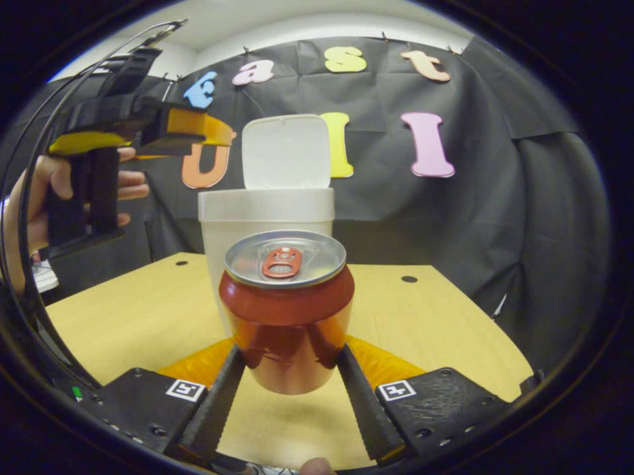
> Which is nearer to the camera, would you say: the pop can at x=286, y=310 or the bin at x=266, y=221?
the pop can
> Quick check: how far is the pop can at x=286, y=310 from the bin at x=266, y=221?
20.2 centimeters
> how far away is pixel x=297, y=206 from the camera in this shot
25.8 centimeters
